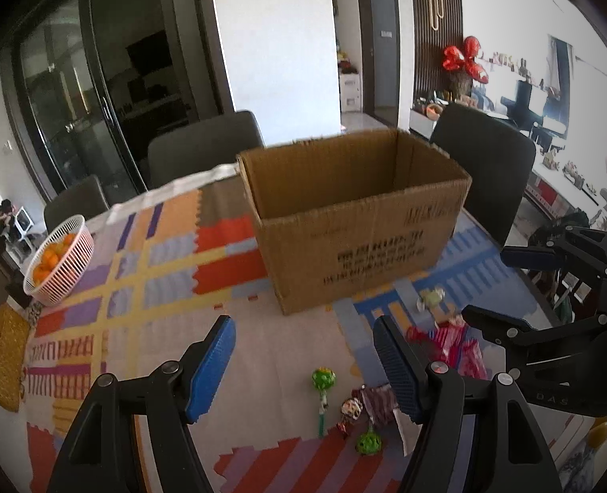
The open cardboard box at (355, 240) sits 222 millimeters from the camera.
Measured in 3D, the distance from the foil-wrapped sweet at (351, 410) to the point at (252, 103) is 1356 millimeters.
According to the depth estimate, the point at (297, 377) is 237 millimeters from the camera.
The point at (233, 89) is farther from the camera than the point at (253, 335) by 773 millimeters.
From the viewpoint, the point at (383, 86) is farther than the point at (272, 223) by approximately 2575 millimeters.
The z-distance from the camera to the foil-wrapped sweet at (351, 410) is 193 millimeters.
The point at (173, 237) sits 423 millimeters from the camera.
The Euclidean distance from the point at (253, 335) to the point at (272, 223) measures 159 millimeters.
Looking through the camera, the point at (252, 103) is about 1131 millimeters away.
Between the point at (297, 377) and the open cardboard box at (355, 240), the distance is 157 millimeters.
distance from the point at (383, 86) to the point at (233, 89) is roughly 2657 millimeters
